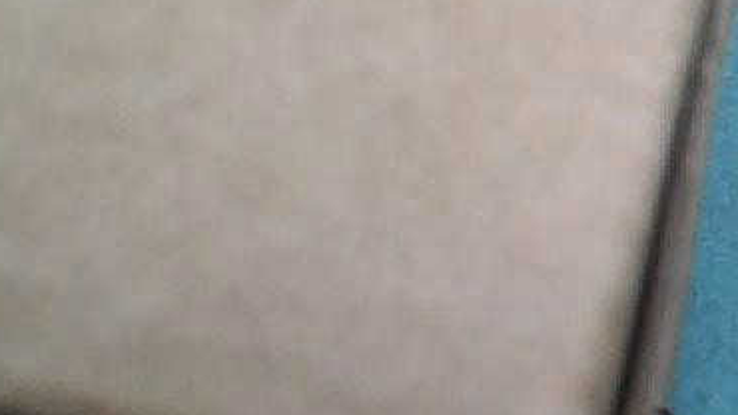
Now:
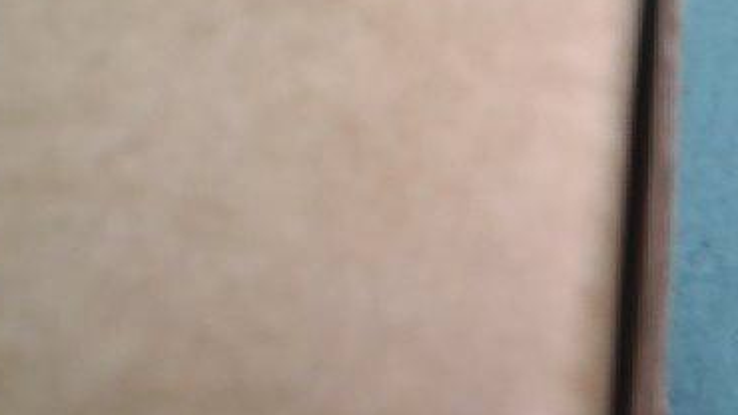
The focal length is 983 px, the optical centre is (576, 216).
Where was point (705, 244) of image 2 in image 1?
out of view
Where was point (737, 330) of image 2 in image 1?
out of view
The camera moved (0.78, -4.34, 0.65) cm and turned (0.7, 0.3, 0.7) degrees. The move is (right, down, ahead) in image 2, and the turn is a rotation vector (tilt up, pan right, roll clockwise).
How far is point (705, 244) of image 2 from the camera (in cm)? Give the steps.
In image 1: out of view, so can't triangulate
Estimated depth ~ 25.5 cm
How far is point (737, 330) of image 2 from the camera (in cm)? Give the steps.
In image 1: out of view, so can't triangulate
Estimated depth ~ 24.9 cm
